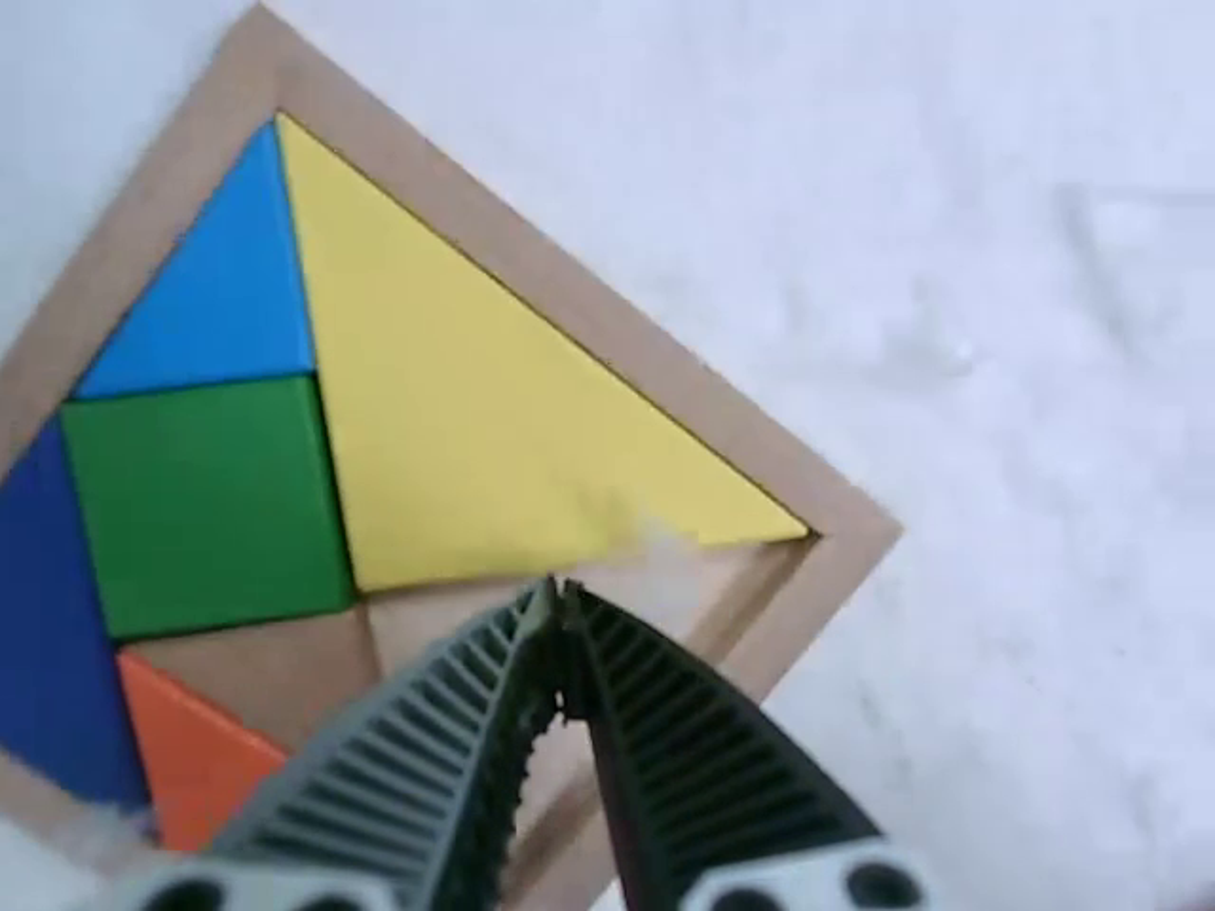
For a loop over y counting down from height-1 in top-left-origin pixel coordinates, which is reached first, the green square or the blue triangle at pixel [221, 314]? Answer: The green square.
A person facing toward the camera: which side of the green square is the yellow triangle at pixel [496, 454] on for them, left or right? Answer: Left.
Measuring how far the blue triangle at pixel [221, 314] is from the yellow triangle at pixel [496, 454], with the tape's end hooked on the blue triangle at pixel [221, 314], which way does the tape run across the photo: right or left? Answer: Right.
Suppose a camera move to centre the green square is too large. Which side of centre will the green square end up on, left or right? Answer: Right.
